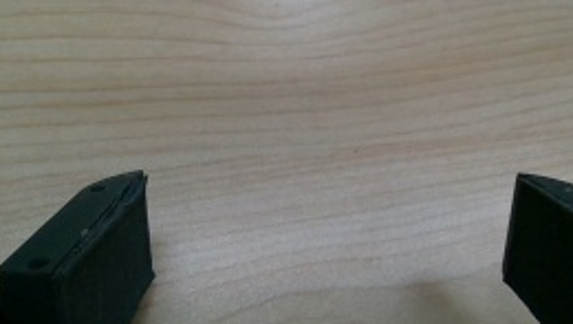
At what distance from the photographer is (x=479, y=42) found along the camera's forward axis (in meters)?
0.154

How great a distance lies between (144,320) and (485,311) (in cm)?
7.7

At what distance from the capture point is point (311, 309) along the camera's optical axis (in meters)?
0.106

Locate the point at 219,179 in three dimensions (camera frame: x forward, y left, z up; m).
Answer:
(0.119, 0.017, -0.004)

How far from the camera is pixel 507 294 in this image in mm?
113

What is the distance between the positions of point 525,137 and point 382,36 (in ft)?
0.172

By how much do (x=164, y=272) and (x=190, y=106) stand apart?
4.5 centimetres

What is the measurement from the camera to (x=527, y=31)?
15.9 centimetres

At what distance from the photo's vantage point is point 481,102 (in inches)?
5.59

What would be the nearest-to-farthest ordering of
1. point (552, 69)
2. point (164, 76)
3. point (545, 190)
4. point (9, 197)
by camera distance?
point (545, 190) < point (9, 197) < point (164, 76) < point (552, 69)

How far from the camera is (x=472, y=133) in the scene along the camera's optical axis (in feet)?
0.445

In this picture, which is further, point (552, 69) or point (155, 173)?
point (552, 69)

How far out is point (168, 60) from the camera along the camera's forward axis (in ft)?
0.441

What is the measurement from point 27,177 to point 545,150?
137mm

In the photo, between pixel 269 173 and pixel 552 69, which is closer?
pixel 269 173

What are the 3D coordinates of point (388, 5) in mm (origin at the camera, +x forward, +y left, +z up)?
(158, -34, 51)

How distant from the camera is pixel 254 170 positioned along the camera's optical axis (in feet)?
0.397

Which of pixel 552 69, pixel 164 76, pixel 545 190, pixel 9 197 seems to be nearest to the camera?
pixel 545 190

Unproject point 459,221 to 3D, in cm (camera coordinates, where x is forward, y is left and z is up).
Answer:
(12.1, -4.4, -1.5)

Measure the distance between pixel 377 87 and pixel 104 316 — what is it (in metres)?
0.098

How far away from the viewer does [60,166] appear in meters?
0.115

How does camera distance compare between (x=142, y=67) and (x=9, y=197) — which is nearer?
(x=9, y=197)

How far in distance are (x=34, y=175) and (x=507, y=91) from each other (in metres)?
0.134
